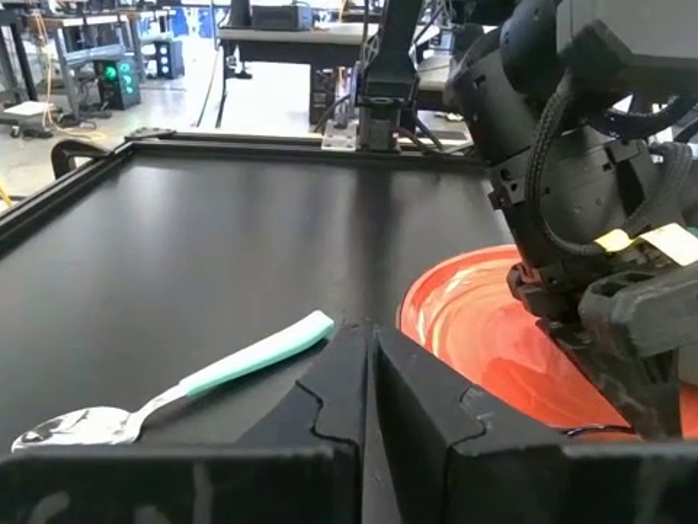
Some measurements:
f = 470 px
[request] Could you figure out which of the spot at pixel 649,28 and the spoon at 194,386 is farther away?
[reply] spoon at 194,386
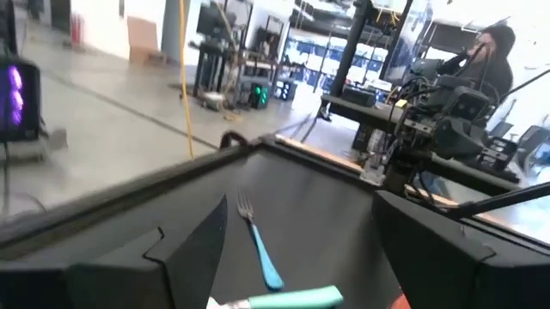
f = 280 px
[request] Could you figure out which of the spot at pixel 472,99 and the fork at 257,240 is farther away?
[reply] spot at pixel 472,99
